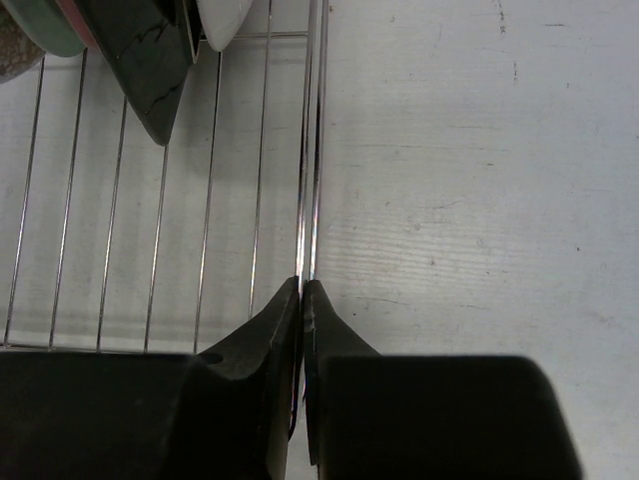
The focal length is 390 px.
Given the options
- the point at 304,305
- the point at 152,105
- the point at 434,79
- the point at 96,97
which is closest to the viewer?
the point at 304,305

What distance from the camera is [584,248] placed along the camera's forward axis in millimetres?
222

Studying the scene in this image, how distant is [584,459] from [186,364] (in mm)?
255

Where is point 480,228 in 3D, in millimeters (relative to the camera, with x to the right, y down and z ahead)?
(95, -10, 231)

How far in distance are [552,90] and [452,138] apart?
0.067 m

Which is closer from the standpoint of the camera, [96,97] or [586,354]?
[586,354]

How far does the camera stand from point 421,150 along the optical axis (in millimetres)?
241

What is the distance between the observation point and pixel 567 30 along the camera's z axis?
239 mm

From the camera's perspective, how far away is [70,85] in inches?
10.85

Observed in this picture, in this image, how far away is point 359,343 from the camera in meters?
0.088

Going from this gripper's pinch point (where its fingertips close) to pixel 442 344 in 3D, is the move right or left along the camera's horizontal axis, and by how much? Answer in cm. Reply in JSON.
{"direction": "right", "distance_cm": 7.7}

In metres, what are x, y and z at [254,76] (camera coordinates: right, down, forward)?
(-0.044, -0.113, 0.260)

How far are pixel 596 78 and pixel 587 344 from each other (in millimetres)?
158

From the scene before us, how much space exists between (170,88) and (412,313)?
0.180m

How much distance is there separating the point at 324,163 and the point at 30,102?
0.220 meters

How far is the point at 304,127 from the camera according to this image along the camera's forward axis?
25.1 centimetres

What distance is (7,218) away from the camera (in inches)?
10.56

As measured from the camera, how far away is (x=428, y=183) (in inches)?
9.35

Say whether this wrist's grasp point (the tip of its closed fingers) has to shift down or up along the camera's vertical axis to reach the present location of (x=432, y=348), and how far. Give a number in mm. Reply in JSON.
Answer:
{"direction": "down", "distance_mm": 43}

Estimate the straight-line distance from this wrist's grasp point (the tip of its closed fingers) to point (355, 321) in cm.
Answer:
9.2

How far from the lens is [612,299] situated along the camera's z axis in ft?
0.712

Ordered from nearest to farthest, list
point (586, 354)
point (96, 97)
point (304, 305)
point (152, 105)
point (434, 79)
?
point (304, 305)
point (152, 105)
point (586, 354)
point (434, 79)
point (96, 97)

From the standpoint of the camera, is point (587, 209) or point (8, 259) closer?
point (587, 209)

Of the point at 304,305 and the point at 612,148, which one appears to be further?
the point at 612,148

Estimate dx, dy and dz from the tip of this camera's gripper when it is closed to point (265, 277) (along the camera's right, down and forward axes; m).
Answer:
(-0.027, 0.003, 0.092)

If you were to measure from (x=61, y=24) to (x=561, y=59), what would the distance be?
10.83 inches

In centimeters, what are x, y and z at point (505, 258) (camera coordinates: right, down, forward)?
(10.8, 0.7, 22.7)
